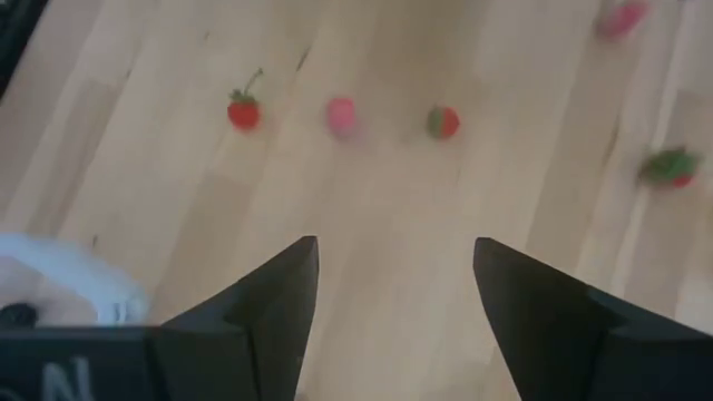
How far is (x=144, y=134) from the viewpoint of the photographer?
30.5 cm

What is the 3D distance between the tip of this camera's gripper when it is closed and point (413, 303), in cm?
20.4

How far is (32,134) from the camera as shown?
30.1cm

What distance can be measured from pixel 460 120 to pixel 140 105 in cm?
27.7

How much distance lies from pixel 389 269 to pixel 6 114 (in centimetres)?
34.8

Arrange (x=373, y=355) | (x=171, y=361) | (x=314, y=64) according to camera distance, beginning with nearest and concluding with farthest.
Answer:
(x=171, y=361)
(x=373, y=355)
(x=314, y=64)

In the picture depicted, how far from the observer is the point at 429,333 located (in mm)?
296

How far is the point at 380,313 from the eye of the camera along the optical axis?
297 mm

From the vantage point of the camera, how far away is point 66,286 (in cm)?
29.0

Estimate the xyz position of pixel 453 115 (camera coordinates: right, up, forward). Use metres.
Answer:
(0.085, 0.075, 0.315)

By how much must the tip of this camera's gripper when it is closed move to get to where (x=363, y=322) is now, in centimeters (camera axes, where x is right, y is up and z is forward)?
(-0.5, -8.1, 18.6)

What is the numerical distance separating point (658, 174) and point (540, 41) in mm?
159

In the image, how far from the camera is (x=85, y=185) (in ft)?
0.980

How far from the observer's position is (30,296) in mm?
287

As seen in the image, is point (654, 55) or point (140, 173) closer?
point (140, 173)

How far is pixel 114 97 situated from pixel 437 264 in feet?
1.018

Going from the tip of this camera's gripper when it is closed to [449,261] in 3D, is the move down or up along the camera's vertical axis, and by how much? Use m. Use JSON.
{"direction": "down", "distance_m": 0.032}

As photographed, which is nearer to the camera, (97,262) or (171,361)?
(171,361)

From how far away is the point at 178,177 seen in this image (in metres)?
0.303

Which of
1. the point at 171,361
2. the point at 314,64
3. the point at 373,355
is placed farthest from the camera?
the point at 314,64

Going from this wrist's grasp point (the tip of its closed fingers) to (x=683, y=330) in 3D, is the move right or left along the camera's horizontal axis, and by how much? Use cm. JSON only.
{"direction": "right", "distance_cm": 4.3}

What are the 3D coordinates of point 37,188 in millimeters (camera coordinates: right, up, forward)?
(-266, 10, 297)

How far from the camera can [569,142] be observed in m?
0.319

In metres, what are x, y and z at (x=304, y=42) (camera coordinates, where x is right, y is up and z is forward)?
(-0.046, 0.140, 0.318)

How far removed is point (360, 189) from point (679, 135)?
294 millimetres

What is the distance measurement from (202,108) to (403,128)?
6.88 inches
